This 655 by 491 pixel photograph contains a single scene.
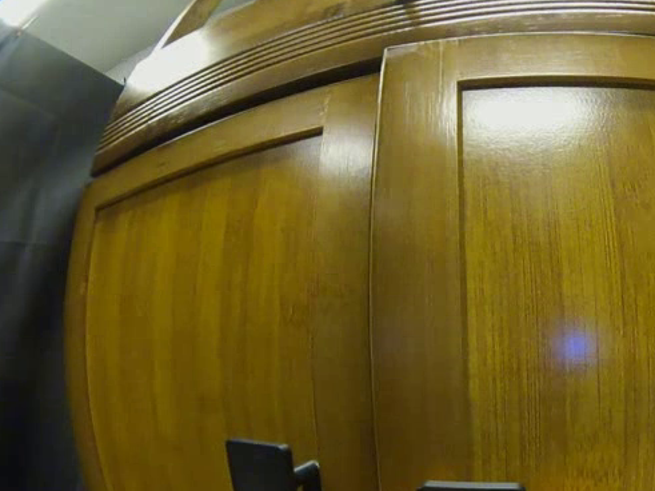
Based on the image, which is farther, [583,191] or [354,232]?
[354,232]

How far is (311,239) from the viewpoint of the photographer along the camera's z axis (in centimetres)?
18.4

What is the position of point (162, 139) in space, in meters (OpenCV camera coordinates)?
(-0.121, -0.088, 0.281)

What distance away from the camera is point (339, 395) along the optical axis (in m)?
0.155

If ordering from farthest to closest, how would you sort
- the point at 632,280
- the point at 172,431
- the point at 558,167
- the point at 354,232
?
the point at 172,431
the point at 354,232
the point at 558,167
the point at 632,280

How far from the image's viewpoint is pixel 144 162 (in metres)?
0.278

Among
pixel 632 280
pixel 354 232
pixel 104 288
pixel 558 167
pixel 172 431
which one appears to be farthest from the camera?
pixel 104 288

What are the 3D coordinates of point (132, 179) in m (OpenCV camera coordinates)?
(-0.141, -0.058, 0.280)

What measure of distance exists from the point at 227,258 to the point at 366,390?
0.103m

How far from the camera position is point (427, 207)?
151 mm

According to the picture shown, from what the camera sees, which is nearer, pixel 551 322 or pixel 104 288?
pixel 551 322

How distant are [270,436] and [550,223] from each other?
0.154m

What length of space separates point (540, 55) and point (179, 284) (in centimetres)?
21.2

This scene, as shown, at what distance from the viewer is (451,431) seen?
127 millimetres

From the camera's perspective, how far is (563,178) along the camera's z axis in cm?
13.0

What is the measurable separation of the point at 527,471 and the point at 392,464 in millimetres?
49

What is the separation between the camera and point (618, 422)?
100 mm

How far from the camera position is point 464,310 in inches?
5.33

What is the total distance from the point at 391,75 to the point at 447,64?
0.99 inches

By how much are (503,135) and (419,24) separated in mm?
101

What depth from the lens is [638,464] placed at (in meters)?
0.092

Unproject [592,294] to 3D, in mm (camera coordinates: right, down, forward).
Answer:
(83, 15, 116)
